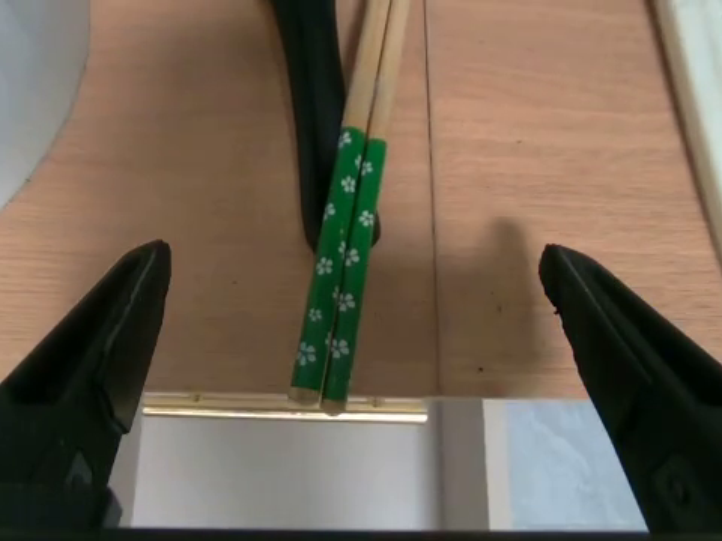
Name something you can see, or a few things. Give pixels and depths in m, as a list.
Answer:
- black utensil (313, 90): 0.162 m

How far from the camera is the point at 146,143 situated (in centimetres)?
16.2

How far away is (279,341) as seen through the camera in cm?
14.9

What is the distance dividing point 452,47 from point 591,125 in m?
0.059

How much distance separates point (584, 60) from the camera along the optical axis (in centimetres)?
19.3

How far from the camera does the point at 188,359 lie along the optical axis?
0.144 m

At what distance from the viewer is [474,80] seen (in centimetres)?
18.7

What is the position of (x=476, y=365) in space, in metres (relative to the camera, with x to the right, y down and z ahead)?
(0.034, 0.029, 0.152)

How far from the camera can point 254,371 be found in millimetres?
145

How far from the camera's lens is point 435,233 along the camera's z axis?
16.5 centimetres

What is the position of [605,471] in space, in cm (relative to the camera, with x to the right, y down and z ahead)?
(41.6, 34.5, 87.5)

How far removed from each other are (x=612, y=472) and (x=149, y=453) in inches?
30.25

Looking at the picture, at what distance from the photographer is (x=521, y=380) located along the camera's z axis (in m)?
0.152

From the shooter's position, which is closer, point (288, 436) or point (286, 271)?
point (286, 271)

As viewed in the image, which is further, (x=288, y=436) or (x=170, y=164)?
(x=288, y=436)

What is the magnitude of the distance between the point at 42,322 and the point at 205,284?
1.95 inches

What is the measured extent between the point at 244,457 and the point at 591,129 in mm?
455
